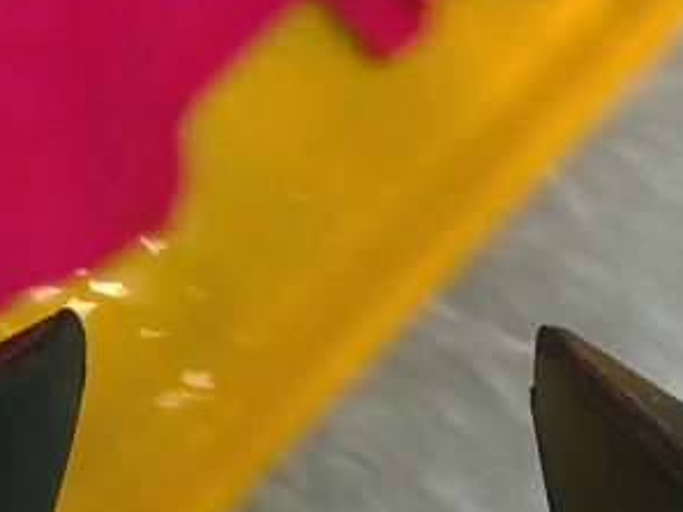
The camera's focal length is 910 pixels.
Question: For my depth test, please say which of the spot at pixel <481, 377> and the spot at pixel <554, 121> is the farther object.
Answer: The spot at pixel <481, 377>

Question: So how far away from us is the spot at pixel <176, 395> in this picture?
Answer: 337 millimetres

Question: Who's farther from the camera here, the spot at pixel <379, 381> or the spot at pixel <100, 118>?
Answer: The spot at pixel <379, 381>

Question: Give the depth of the spot at pixel <314, 26> relative to the camera.
Answer: 361 millimetres

Question: Estimate the distance between the camera and the spot at pixel <248, 3>.
Answer: 328 millimetres

Question: How far would I have to move to get from the spot at pixel <379, 381> to the spot at pixel <554, 121> in a straight line?
Answer: 125 millimetres

